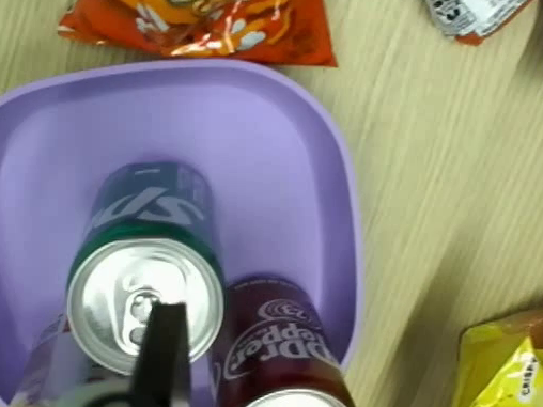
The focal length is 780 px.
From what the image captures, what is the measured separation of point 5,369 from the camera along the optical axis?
36.9 cm

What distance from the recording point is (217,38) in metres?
0.316

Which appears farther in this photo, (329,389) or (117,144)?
(117,144)

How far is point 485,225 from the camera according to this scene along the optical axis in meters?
0.392

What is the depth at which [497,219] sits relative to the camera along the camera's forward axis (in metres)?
0.391

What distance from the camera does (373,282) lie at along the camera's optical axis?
396 mm

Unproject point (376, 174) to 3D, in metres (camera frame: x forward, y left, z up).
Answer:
(0.378, -0.050, 0.014)

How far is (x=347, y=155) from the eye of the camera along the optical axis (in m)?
0.344

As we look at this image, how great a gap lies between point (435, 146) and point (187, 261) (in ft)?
0.525

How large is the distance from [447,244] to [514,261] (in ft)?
0.122

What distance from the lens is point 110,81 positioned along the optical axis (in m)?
0.350

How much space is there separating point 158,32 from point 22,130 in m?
0.090

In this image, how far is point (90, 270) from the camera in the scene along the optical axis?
265 mm

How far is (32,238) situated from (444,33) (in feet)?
0.700

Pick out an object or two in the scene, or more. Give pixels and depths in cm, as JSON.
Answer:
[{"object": "yellow bag", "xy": [512, 400], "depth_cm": 36.5}]

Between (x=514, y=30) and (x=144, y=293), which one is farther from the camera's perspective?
(x=514, y=30)

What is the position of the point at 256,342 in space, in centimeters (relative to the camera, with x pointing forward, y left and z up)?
(32.0, 0.6, -5.7)

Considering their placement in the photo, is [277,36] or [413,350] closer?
[277,36]
